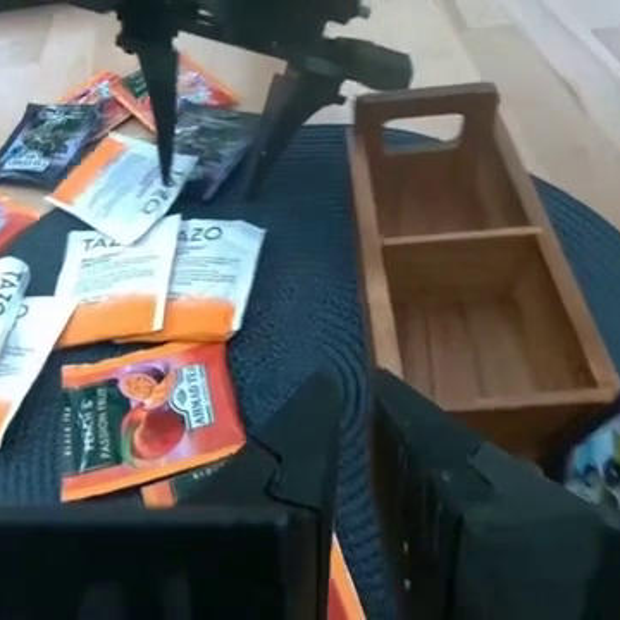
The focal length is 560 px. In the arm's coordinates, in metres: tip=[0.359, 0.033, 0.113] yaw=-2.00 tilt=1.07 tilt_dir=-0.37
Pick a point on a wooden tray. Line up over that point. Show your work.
Wooden tray: at (483, 329)
Where the gripper would land: (370, 579)
Offset right in the picture ≈ 0.058 m
Offset up in the picture ≈ 0.100 m
Picture right, in the arm's axes = (cos(yaw), sin(yaw)) = (cos(-2.00), sin(-2.00)) = (-0.416, -0.909)
Picture up, in the arm's axes = (-sin(yaw), cos(yaw)) = (0.909, -0.416)
Move = offset right · picture right + offset up · picture up = 0.058 · (-0.416, -0.909) + 0.100 · (0.909, -0.416) = (0.067, -0.094) m
New position = tip + move = (0.359, 0.033) + (0.067, -0.094) = (0.426, -0.061) m
Distance to move = √(0.067² + (-0.094)²) = 0.115 m
Lined up before the move (within 0.02 m)? 0.115 ≥ 0.02, so no
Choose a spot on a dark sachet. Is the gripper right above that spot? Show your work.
Dark sachet: at (50, 138)
Where the gripper would land: (370, 579)
Offset right in the picture ≈ -0.198 m
Offset up in the picture ≈ 0.282 m
Picture right, in the arm's axes = (cos(yaw), sin(yaw)) = (cos(-2.00), sin(-2.00)) = (-0.416, -0.909)
Picture up, in the arm's axes = (-sin(yaw), cos(yaw)) = (0.909, -0.416)
Move = offset right · picture right + offset up · picture up = -0.198 · (-0.416, -0.909) + 0.282 · (0.909, -0.416) = (0.339, 0.063) m
New position = tip + move = (0.359, 0.033) + (0.339, 0.063) = (0.698, 0.096) m
Distance to move = √(0.339² + 0.063²) = 0.345 m
Lined up (within 0.02 m)? 0.345 ≥ 0.02, so no
